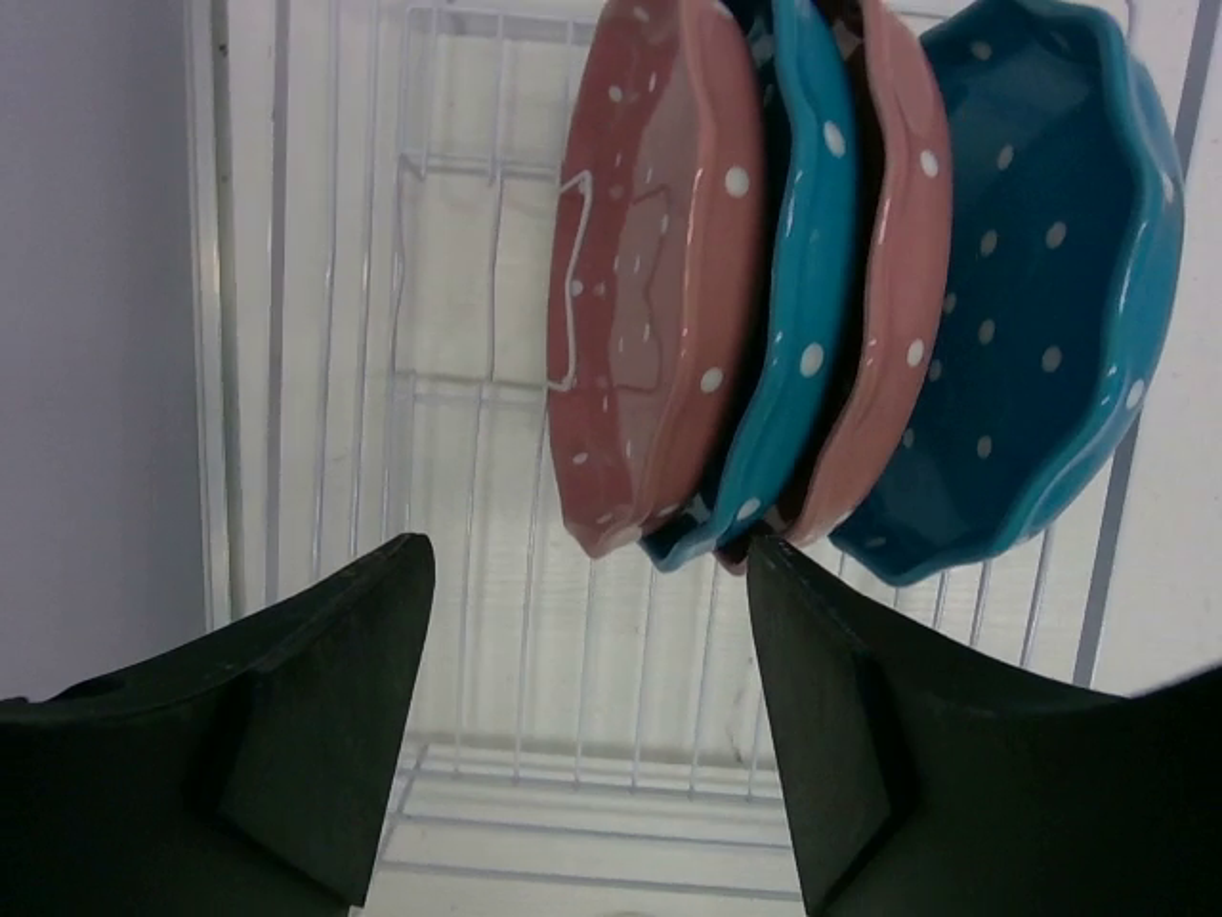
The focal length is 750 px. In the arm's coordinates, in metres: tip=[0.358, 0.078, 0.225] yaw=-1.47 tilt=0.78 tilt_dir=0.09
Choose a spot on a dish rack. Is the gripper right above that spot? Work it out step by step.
Dish rack: pixel (587, 768)
Where the gripper would land: (597, 490)
Offset right in the image ≈ -0.010 m
Offset up in the image ≈ -0.168 m
Image right, in the arm's axes = (cos(yaw), sin(yaw)) = (cos(-1.47), sin(-1.47)) = (0.101, -0.995)
Image up, in the arm's axes = (-sin(yaw), cos(yaw)) = (0.995, 0.101)
Move = offset right × image right + offset up × image up = -0.010 × (0.101, -0.995) + (-0.168) × (0.995, 0.101) = (-0.168, -0.007) m
Target = tip + move = (0.358, 0.078) + (-0.168, -0.007) = (0.190, 0.071) m
Length of the move = √((-0.168)² + (-0.007)²) = 0.168 m
Lined up (within 0.02 m)? 0.168 ≥ 0.02, so no
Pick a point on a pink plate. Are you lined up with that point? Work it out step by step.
Pink plate: pixel (659, 214)
Where the gripper would land: (597, 490)
Offset right in the image ≈ 0.017 m
Offset up in the image ≈ 0.075 m
Image right, in the arm's axes = (cos(yaw), sin(yaw)) = (cos(-1.47), sin(-1.47)) = (0.101, -0.995)
Image up, in the arm's axes = (-sin(yaw), cos(yaw)) = (0.995, 0.101)
Move = offset right × image right + offset up × image up = 0.017 × (0.101, -0.995) + 0.075 × (0.995, 0.101) = (0.076, -0.009) m
Target = tip + move = (0.358, 0.078) + (0.076, -0.009) = (0.434, 0.069) m
Length of the move = √(0.076² + (-0.009)²) = 0.077 m
Lined up (within 0.02 m)? 0.077 ≥ 0.02, so no
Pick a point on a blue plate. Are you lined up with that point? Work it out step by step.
Blue plate: pixel (1066, 239)
Where the gripper would land: (597, 490)
Offset right in the image ≈ 0.129 m
Offset up in the image ≈ 0.072 m
Image right, in the arm's axes = (cos(yaw), sin(yaw)) = (cos(-1.47), sin(-1.47)) = (0.101, -0.995)
Image up, in the arm's axes = (-sin(yaw), cos(yaw)) = (0.995, 0.101)
Move = offset right × image right + offset up × image up = 0.129 × (0.101, -0.995) + 0.072 × (0.995, 0.101) = (0.085, -0.121) m
Target = tip + move = (0.358, 0.078) + (0.085, -0.121) = (0.443, -0.043) m
Length of the move = √(0.085² + (-0.121)²) = 0.148 m
Lined up (within 0.02 m)? 0.148 ≥ 0.02, so no
